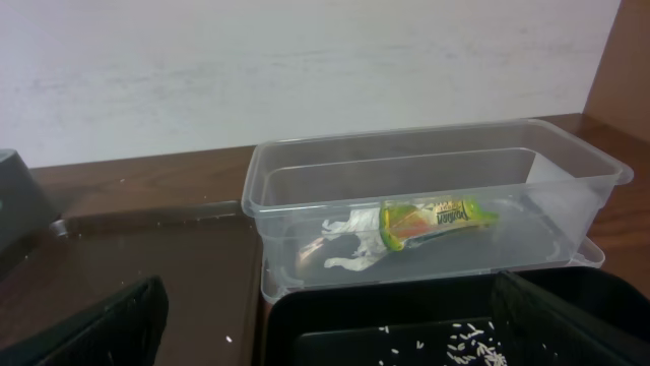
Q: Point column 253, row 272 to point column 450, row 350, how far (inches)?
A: Roughly 7 in in a straight line.
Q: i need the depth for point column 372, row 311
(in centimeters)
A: It's 27 cm away.
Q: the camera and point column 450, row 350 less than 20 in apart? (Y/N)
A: Y.
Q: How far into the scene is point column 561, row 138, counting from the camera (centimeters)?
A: It's about 33 cm away.
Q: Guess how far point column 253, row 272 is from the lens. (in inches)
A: Somewhere near 13 in.
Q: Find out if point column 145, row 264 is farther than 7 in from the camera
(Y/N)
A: Y.
